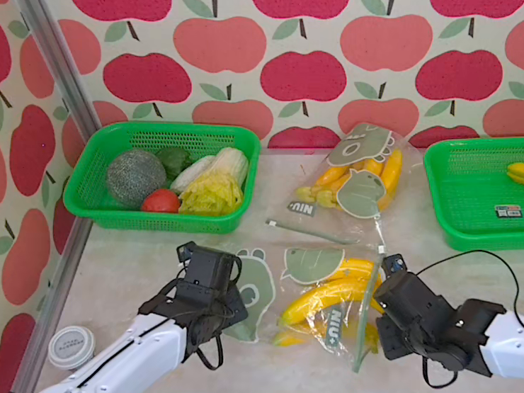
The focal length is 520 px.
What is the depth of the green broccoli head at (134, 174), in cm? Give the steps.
Opposite edges: (115, 155), (152, 192)
Physical span ~ 10.5 cm
Span in the image = sqrt((152 - 115)**2 + (192 - 155)**2) = 52 px
Distance from the camera = focal length * physical span / span in the image = 520 * 10.5 / 52 = 105.0 cm
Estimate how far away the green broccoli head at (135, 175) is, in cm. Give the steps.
Opposite edges: (115, 195), (155, 155)
Physical span ~ 11.4 cm
Span in the image = sqrt((155 - 115)**2 + (195 - 155)**2) = 57 px
Distance from the camera = focal length * physical span / span in the image = 520 * 11.4 / 57 = 104.0 cm
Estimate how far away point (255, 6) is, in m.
1.00
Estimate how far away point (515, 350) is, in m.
0.56
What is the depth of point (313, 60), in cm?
108.8
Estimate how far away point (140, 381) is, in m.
0.54
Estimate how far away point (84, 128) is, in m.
1.18
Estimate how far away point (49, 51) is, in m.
1.03
